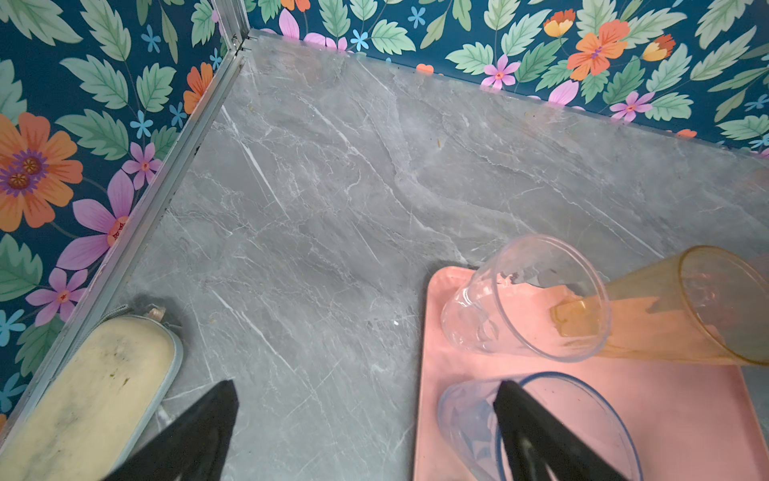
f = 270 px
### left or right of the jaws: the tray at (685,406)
right

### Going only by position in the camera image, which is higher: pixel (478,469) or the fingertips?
the fingertips

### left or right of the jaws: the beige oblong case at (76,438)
left

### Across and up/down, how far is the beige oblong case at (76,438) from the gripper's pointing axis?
0.223 m to the left, 0.127 m down

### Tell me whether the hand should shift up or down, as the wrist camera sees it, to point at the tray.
down

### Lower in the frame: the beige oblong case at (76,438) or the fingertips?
the beige oblong case at (76,438)

